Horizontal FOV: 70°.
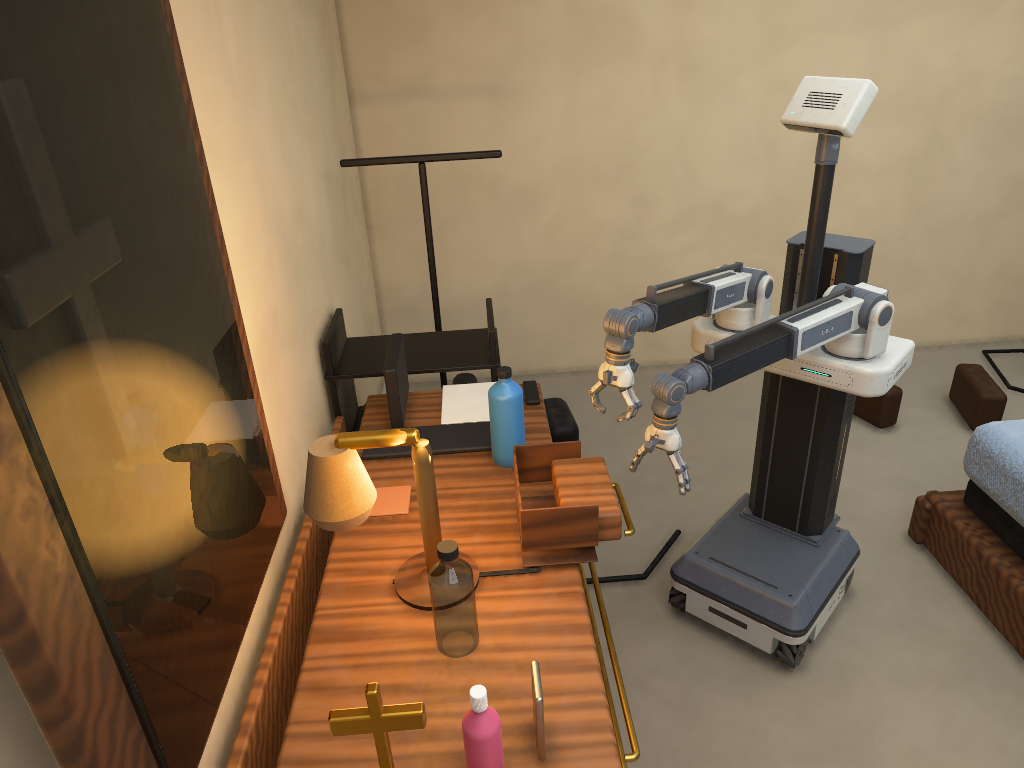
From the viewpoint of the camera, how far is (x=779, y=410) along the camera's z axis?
2453 millimetres

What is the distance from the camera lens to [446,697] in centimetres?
143.0

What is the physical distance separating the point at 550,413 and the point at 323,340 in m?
1.084

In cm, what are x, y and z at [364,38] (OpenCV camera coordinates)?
(-72.2, -169.2, 357.9)

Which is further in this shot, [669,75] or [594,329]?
[594,329]

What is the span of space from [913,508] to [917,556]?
0.610ft

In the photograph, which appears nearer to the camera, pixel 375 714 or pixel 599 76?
pixel 375 714

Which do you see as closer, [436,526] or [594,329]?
[436,526]

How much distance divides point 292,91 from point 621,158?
194.1 cm

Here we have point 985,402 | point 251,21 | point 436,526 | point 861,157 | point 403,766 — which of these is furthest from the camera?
point 861,157

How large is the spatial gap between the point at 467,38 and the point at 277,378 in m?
2.308

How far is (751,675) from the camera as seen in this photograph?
7.839 ft

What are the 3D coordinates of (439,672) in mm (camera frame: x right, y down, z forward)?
(-147, 586, 1485)

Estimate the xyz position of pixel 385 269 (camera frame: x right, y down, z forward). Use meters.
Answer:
(-0.711, -0.643, 4.107)

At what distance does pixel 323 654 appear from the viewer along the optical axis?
60.72 inches

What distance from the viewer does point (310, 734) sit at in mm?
1370

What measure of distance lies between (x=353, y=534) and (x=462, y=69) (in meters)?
2.653

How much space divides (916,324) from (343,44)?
3655 millimetres

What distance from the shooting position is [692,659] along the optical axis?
245.9cm

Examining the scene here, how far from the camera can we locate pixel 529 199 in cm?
398.1

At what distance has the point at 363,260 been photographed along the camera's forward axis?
3.820 metres

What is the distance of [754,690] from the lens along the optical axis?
2.337 m

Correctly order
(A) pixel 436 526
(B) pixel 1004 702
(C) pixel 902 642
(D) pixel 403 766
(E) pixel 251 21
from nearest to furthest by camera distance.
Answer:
1. (D) pixel 403 766
2. (A) pixel 436 526
3. (E) pixel 251 21
4. (B) pixel 1004 702
5. (C) pixel 902 642
